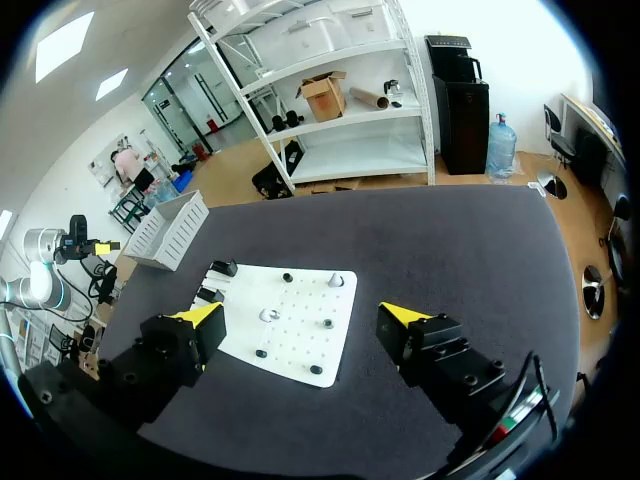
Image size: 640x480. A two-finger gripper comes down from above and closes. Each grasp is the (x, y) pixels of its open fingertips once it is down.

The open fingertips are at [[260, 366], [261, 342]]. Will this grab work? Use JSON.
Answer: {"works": true}

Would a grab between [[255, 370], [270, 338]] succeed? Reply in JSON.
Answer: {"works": true}

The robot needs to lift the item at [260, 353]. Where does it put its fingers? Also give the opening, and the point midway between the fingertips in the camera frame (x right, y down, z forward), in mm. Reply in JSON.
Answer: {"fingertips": [[262, 365], [264, 343]], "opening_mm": 32, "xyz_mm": [-60, 164, 248]}

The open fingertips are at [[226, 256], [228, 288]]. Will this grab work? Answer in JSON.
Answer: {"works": true}

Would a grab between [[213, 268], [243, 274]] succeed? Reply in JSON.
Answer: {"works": true}

